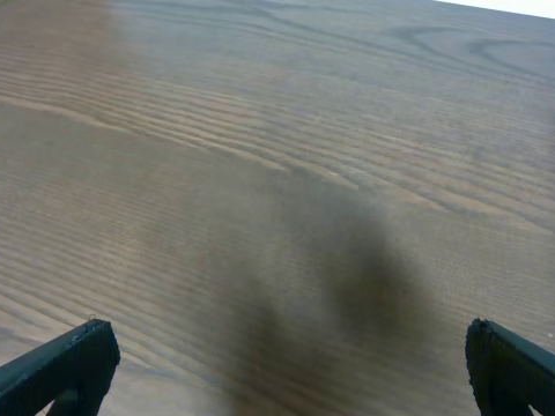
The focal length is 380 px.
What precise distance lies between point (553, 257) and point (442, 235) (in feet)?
0.27

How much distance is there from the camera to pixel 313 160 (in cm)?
33.8

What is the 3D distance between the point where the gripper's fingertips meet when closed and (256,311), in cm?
16.9

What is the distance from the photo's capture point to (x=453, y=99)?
1.251 feet

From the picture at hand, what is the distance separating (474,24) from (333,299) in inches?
16.23

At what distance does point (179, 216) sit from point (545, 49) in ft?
1.50

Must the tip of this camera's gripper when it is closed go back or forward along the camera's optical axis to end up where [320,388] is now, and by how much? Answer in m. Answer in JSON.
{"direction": "forward", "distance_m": 0.135}

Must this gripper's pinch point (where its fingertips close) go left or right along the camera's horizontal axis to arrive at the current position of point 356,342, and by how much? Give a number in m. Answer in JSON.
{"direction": "right", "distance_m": 0.051}

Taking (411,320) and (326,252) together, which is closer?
(411,320)

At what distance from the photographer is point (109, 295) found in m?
0.27

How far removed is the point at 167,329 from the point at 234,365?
5.2cm

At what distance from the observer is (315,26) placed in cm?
46.5

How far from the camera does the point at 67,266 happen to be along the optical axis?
28.2cm

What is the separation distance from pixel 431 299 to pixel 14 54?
0.51 meters

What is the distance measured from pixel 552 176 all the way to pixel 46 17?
603 millimetres

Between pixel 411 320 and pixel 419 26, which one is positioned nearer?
pixel 411 320

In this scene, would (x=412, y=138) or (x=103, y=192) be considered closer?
(x=103, y=192)

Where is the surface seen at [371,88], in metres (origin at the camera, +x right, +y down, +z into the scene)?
(0.100, -0.126, 0.394)

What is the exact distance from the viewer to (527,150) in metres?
0.34

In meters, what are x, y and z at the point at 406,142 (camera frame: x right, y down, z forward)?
(0.121, -0.061, 0.348)

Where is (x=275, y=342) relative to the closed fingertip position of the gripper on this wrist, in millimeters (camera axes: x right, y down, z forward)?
(-3, 55, 151)

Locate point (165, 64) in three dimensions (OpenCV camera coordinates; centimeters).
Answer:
(-12.5, -16.2, 42.4)

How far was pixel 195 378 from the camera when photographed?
9.26 inches

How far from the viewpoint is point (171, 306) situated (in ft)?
0.86

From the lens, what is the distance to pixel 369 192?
316 millimetres

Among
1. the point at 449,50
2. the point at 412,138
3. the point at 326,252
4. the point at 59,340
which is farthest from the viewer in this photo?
the point at 449,50

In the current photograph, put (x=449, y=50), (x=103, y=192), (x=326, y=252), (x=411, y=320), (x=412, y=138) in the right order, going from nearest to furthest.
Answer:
(x=411, y=320) → (x=326, y=252) → (x=103, y=192) → (x=412, y=138) → (x=449, y=50)
